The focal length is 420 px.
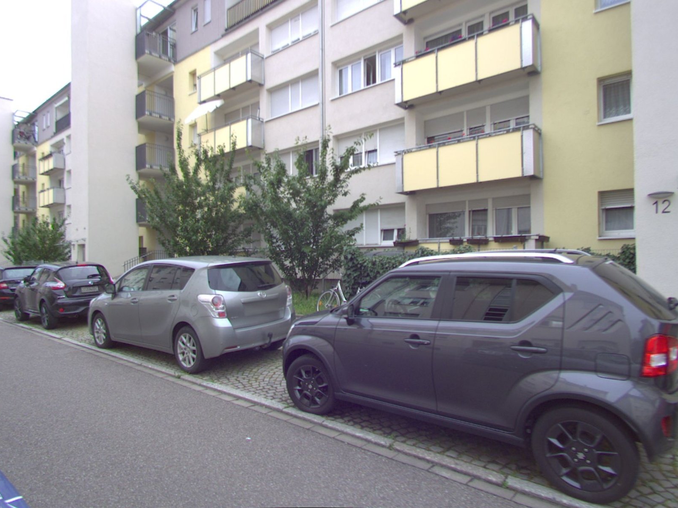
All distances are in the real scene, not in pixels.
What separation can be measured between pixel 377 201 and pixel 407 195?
117cm

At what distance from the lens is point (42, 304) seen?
9626mm

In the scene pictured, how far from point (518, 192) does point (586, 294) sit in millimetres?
10404

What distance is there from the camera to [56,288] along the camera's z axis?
9.53 m

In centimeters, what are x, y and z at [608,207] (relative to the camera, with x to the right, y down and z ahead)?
(676, -115, 1104)

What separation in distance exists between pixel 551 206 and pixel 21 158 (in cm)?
4825

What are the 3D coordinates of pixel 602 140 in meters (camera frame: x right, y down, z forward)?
(6.41, -2.69, 10.72)

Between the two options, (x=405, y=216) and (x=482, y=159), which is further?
(x=405, y=216)

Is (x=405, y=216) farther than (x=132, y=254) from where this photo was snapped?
No

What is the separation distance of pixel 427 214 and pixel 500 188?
96.0 inches

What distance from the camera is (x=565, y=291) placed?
297cm

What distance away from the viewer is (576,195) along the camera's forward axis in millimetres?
11059

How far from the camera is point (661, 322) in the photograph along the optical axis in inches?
104

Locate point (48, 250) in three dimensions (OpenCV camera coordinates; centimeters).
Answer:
(-1968, -22, 2748)

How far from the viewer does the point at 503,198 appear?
1282cm

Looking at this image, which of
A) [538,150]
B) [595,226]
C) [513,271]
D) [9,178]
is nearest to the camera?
[513,271]

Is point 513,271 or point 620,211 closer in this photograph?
point 513,271

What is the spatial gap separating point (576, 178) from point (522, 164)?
1.36 meters

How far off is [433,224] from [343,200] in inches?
133

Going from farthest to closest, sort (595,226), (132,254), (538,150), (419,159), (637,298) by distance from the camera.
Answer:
(132,254) > (419,159) > (538,150) > (595,226) > (637,298)

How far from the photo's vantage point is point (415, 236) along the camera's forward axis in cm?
1380

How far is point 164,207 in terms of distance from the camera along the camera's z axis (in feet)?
48.6

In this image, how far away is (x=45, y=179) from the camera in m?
36.0
